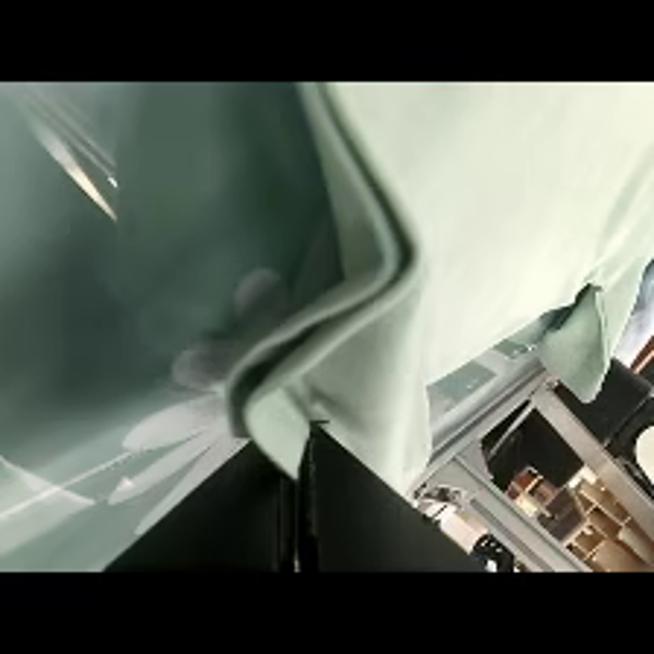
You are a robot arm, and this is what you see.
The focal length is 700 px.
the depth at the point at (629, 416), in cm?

Approximately 63.3 centimeters.

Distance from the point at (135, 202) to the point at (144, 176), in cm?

Approximately 0.5 centimeters.

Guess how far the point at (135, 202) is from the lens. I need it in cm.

About 10.7 centimeters.

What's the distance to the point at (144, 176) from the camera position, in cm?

Looks like 10.5 centimeters.

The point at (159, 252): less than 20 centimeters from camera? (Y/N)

Y

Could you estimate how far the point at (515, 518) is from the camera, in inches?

About 18.8 inches.

